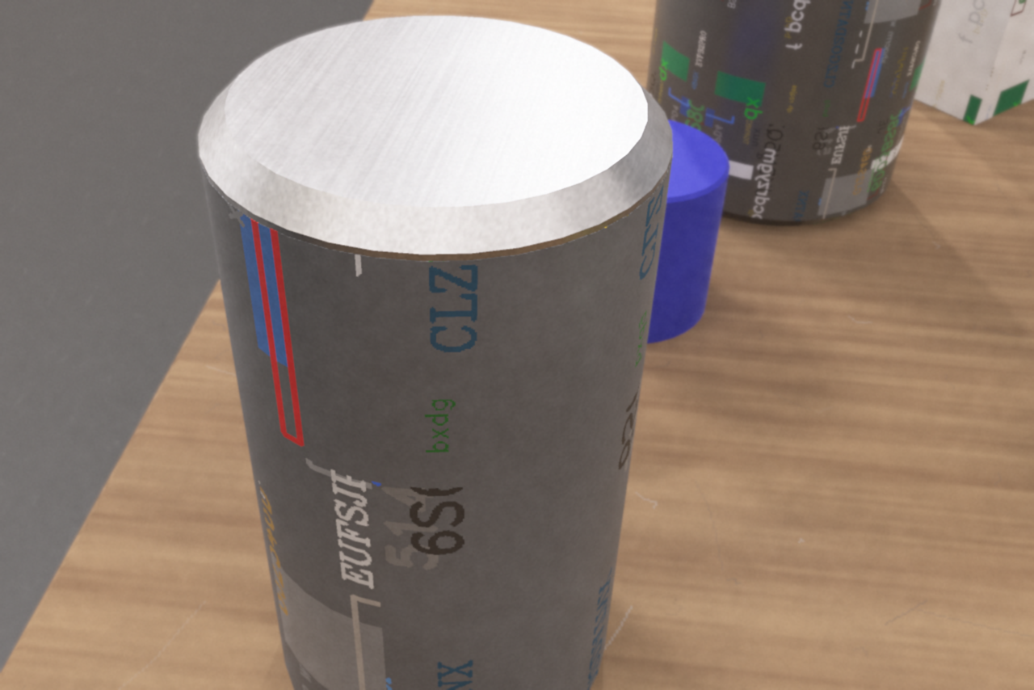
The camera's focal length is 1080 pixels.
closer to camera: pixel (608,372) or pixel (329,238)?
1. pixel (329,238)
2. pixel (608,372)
1
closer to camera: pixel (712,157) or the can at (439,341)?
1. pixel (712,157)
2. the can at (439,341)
2
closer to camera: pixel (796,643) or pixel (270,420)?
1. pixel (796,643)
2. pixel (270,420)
2
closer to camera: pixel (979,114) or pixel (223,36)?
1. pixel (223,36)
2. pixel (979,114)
2
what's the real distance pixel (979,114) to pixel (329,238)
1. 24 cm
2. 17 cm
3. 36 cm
3
